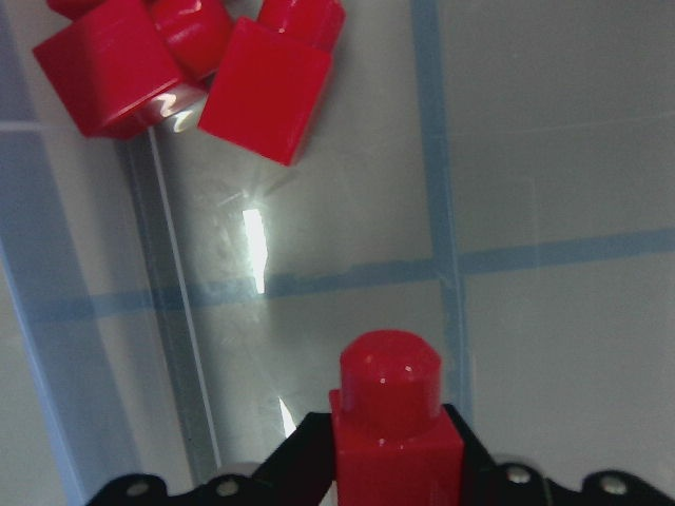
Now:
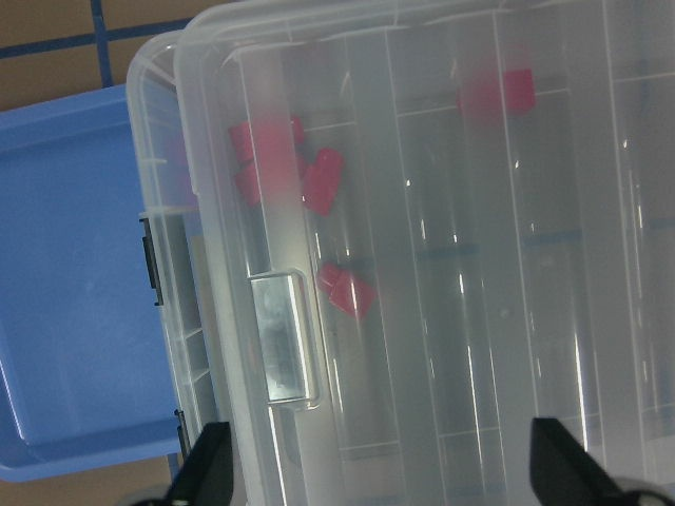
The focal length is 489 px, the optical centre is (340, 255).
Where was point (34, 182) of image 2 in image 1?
out of view
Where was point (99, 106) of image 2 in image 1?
out of view
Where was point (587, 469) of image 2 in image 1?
on the gripper
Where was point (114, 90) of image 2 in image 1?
out of view
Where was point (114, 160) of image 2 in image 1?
out of view
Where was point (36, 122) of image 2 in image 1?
out of view
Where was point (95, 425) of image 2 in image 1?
out of view
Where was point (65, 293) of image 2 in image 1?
out of view
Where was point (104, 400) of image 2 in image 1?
out of view
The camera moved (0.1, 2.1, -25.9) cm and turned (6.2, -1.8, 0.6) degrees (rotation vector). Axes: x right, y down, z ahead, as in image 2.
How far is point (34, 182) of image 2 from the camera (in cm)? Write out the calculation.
In image 1: out of view, so can't triangulate
Depth by eye: about 45.3 cm
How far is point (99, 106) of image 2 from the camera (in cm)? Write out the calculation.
In image 1: out of view, so can't triangulate
Depth by eye: about 42.2 cm
